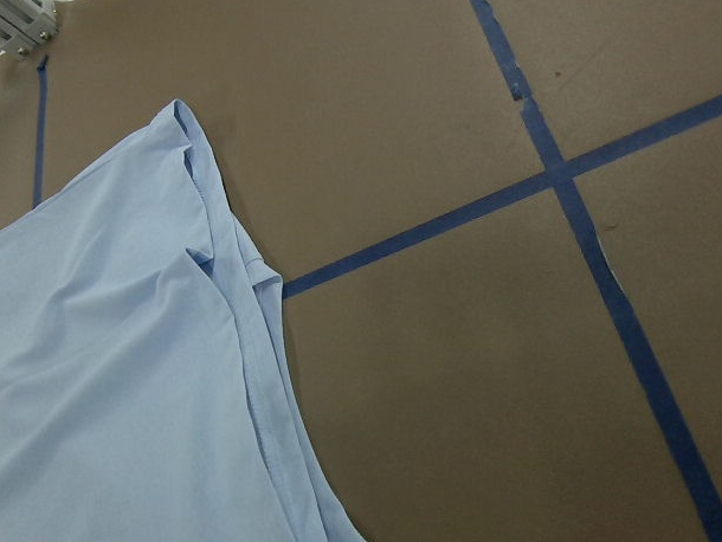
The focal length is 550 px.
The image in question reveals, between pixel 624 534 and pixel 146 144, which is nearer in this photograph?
pixel 624 534

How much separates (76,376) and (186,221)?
0.434 feet

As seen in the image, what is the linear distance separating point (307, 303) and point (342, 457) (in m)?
0.089

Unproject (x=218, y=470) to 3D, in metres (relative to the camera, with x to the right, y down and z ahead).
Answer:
(-0.080, 0.112, 0.308)

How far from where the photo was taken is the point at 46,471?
0.363 metres

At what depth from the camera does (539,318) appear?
26.1 centimetres

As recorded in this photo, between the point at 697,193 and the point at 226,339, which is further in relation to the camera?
the point at 226,339

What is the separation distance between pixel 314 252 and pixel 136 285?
14.0 centimetres

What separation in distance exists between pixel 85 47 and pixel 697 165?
1.742 ft

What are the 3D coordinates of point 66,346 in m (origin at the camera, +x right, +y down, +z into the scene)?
(-0.213, 0.054, 0.396)

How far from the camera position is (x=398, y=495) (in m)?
0.263

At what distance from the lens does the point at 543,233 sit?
0.274 m

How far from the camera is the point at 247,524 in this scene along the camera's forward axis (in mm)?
290

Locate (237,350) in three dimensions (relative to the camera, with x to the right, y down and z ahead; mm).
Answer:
(-74, 48, 328)

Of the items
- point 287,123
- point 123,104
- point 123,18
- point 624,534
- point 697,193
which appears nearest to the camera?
point 624,534

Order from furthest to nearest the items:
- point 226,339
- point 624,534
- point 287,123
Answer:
point 287,123
point 226,339
point 624,534

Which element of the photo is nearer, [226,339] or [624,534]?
[624,534]

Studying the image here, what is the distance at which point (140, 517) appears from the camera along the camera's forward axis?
0.320 metres

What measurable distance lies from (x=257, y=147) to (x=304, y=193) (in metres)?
0.061

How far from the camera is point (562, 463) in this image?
9.35 inches

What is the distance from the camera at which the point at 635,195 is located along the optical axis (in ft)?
0.855

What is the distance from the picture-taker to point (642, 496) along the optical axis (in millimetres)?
222

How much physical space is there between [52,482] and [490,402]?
29.2cm
